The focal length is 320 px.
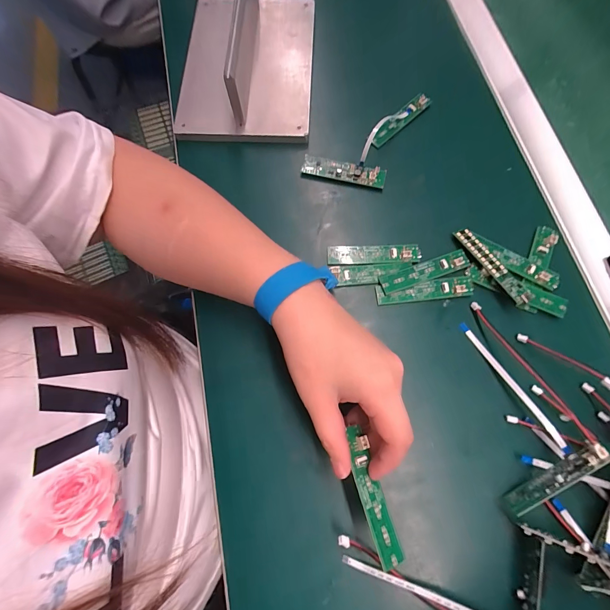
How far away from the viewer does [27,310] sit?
0.551 ft

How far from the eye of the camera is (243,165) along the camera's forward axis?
34.7 cm

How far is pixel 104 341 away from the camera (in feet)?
0.637

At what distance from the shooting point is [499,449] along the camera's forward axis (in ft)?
0.796

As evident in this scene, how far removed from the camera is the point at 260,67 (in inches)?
12.89

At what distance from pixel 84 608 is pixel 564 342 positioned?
1.185ft

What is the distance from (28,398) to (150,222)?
13.6 centimetres

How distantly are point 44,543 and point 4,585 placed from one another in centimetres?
1.7

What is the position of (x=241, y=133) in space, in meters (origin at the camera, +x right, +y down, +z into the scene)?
(-0.066, -0.177, 0.325)

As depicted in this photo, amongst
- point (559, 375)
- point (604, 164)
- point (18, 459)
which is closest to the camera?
point (18, 459)

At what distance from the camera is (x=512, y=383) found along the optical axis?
25.8 centimetres

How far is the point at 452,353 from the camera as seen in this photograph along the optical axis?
269 mm

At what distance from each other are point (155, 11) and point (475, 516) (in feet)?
3.011

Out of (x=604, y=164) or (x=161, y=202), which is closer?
(x=161, y=202)

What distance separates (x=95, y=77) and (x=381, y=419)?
1128 millimetres

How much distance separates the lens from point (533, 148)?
31.2cm

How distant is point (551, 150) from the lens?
0.311m

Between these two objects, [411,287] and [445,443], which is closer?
[445,443]

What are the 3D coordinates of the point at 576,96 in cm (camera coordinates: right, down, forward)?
(29.5, -22.6, 34.3)

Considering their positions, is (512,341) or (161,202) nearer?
(161,202)

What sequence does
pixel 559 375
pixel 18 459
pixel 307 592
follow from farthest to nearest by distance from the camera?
pixel 559 375 > pixel 307 592 > pixel 18 459

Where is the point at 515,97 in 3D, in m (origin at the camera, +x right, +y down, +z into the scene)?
(0.217, -0.214, 0.325)

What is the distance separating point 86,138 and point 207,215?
0.107 metres
